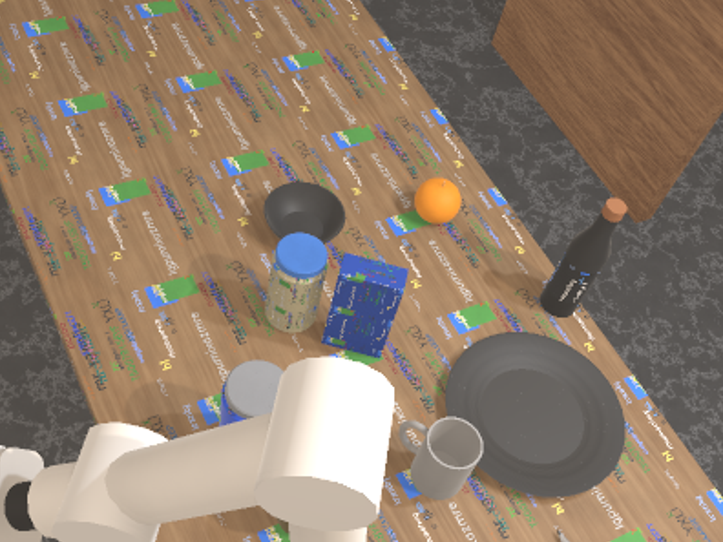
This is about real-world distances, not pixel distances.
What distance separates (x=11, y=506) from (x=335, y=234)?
0.709m

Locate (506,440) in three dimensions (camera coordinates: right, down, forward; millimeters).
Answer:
(205, 239, 1237)

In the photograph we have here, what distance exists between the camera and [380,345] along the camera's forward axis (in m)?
1.263

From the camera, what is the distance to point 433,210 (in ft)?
4.667

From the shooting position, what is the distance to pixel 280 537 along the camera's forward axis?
1.099m

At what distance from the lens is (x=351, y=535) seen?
65.2 cm

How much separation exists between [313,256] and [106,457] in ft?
1.739

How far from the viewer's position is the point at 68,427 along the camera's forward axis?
182.5 centimetres

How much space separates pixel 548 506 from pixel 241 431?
0.699 meters

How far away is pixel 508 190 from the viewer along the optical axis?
2475mm

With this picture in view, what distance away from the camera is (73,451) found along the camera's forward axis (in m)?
1.796

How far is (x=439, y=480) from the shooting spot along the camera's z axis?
3.691ft

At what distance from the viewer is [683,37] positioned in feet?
7.120

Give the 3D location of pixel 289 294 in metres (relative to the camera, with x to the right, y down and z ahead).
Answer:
(-0.098, 0.033, 1.212)

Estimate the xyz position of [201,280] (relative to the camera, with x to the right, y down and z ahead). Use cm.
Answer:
(-23.6, 1.4, 131.9)
